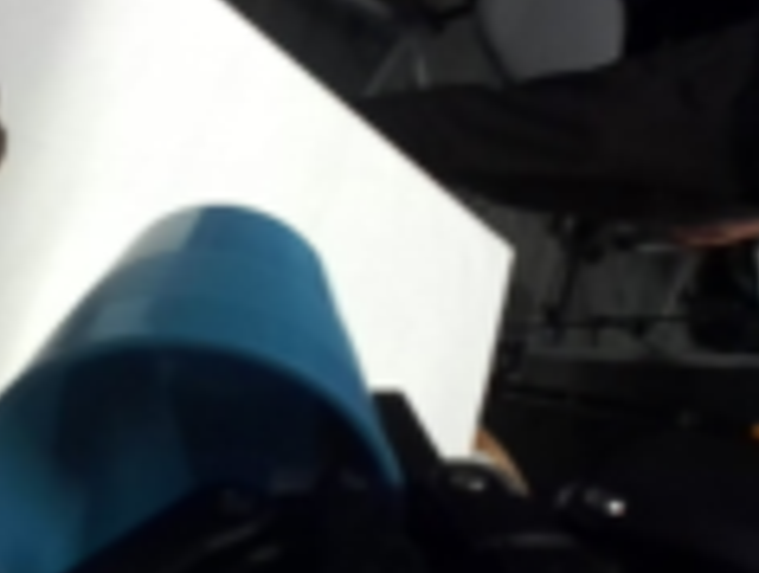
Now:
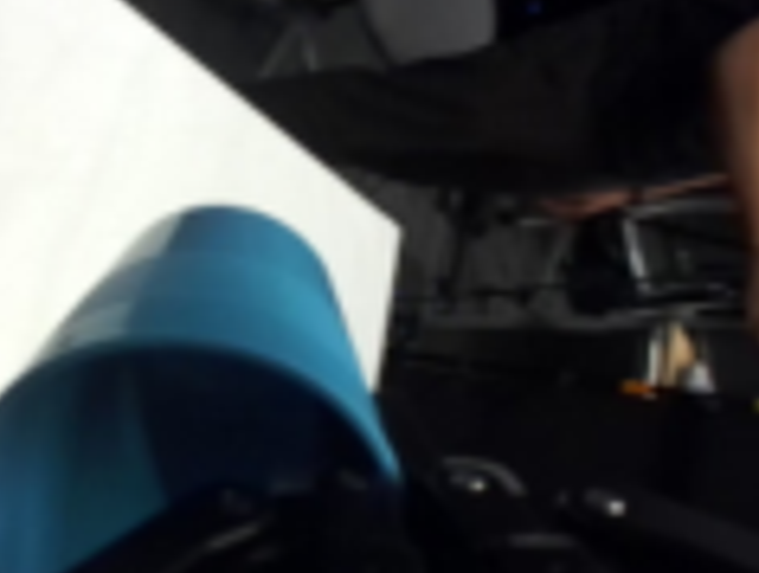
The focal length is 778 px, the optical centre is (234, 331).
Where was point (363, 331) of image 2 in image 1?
[464, 359]
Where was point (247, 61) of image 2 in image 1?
[356, 75]
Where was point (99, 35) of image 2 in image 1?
[188, 34]
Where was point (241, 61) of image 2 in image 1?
[350, 74]
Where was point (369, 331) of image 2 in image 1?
[473, 361]
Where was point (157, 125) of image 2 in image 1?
[247, 133]
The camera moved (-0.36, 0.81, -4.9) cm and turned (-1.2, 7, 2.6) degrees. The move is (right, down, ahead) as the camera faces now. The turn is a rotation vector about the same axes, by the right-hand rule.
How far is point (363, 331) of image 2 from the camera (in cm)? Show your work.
Same point in image 1: (464, 359)
Lens distortion: small
Corrected for the turn = (464, 359) rotated by (1.2, -7, -2.6) degrees = (364, 334)
Disparity in y = 334 - 331 = 3 px, too small to triangulate
Depth by eye ≈ 68.7 cm
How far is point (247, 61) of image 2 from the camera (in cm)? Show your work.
Same point in image 1: (356, 75)
Lens distortion: small
Corrected for the turn = (356, 75) rotated by (1.2, -7, -2.6) degrees = (249, 57)
Disparity in y = 57 - 61 = -4 px, too small to triangulate
Depth by eye ≈ 167.1 cm
